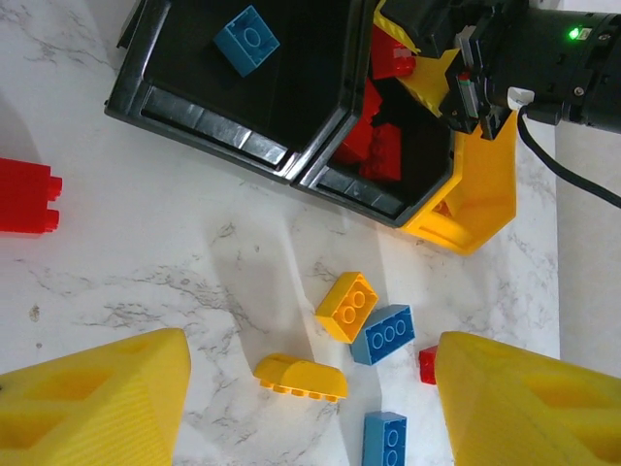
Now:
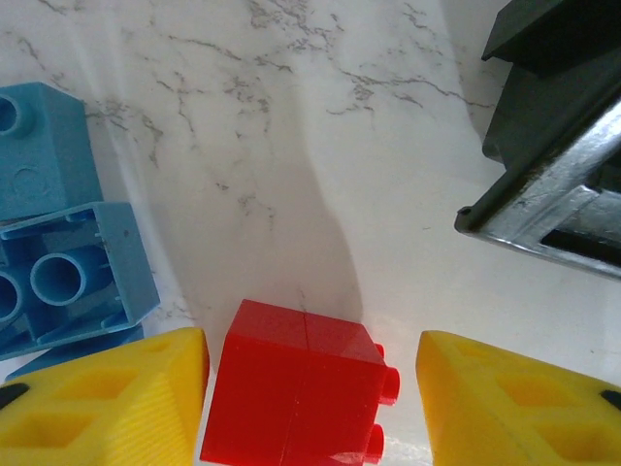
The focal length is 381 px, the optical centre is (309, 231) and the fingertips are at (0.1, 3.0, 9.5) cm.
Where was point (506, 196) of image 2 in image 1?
[117, 85]
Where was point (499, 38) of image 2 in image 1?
[121, 34]
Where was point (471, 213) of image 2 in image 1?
[107, 101]
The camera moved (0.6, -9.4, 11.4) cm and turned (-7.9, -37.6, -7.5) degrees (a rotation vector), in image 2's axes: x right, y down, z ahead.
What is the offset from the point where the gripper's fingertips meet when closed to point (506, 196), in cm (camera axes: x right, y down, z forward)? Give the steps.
Same point in image 1: (117, 85)
Lens distortion: small
Corrected for the turn = (117, 85) rotated by (7.9, 37.6, 7.5) degrees = (402, 27)
Disparity in y = 27 - 196 = -169 px
Pixels from centre = 27 - 231 = -204 px
Depth = (focal length * move down - pixels from centre * move ahead) / disparity = (381 * (-9.4) - (-204) * 11.4) / (-169) = (-3581.4 - (-2325.6)) / (-169) = -1255.8 / (-169) = 7.4 cm
Right of the camera = (x - centre x) * depth / focal length = (506 - 309) * 7.4 / 381 = 3.8 cm
Down from the camera = (y - centre y) * depth / focal length = (196 - 231) * 7.4 / 381 = -0.7 cm
Offset = (right, down, depth) - fingertips = (3.8, -0.7, 7.4) - (0.1, 3.0, 9.5) = (3.7, -3.7, -2.1) cm
Between the fingers? no
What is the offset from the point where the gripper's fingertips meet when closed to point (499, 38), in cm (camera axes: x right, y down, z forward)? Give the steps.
Same point in image 1: (121, 34)
Lens distortion: small
Corrected for the turn = (121, 34) rotated by (7.9, 37.6, 7.5) degrees = (412, -29)
Disparity in x = 412 - 499 = -87 px
Pixels from centre = 412 - 309 = 103 px
Depth = (focal length * move right - pixels from centre * move ahead) / disparity = (381 * 0.6 - 103 * 11.4) / (-87) = (228.6 - 1174.2) / (-87) = -945.6 / (-87) = 10.9 cm
Right of the camera = (x - centre x) * depth / focal length = (499 - 309) * 10.9 / 381 = 5.4 cm
Down from the camera = (y - centre y) * depth / focal length = (38 - 231) * 10.9 / 381 = -5.5 cm
Offset = (right, down, depth) - fingertips = (5.4, -5.5, 10.9) - (0.1, 3.0, 9.5) = (5.3, -8.5, 1.4) cm
Between the fingers? no
